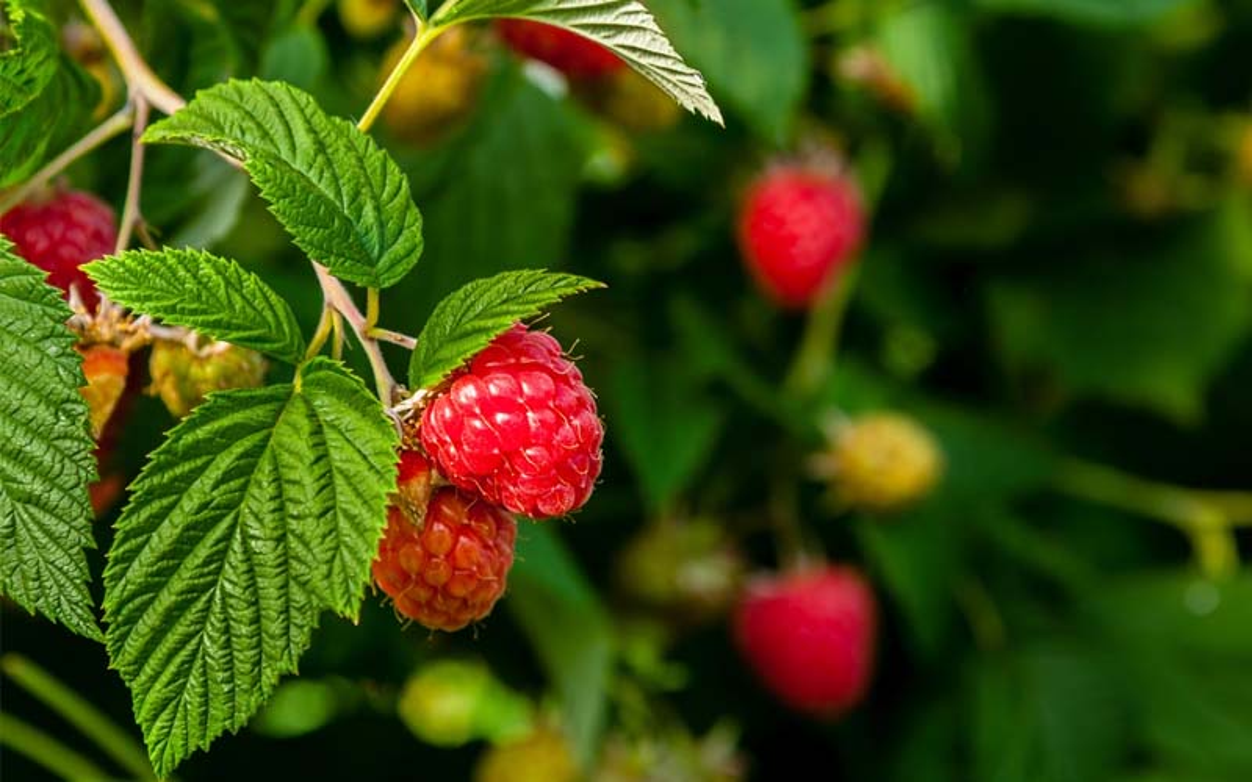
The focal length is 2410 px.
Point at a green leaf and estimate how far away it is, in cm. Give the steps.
Position in the image: (310, 174)
Opposite edges: (197, 93), (417, 258)
Apparent span = √((417 − 197)² + (258 − 93)²) = 275 px
Actual span ≈ 3.0 cm
Depth = focal length × actual span / apparent span = 2410 × 3.0 / 275 = 26.3 cm
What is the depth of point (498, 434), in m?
0.258
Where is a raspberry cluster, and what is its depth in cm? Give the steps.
Position in the image: (487, 477)
Opposite edges: (409, 615), (559, 346)
Apparent span = √((559 − 409)² + (615 − 346)²) = 308 px
Actual span ≈ 3.4 cm
Depth = focal length × actual span / apparent span = 2410 × 3.4 / 308 = 26.6 cm
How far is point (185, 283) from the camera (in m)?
0.260
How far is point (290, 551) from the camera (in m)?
0.253
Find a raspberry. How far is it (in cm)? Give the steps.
Position in the image: (518, 427)
Opposite edges: (474, 357), (570, 512)
Apparent span = √((570 − 474)² + (512 − 357)²) = 182 px
Actual span ≈ 2.0 cm
Depth = focal length × actual span / apparent span = 2410 × 2.0 / 182 = 26.5 cm
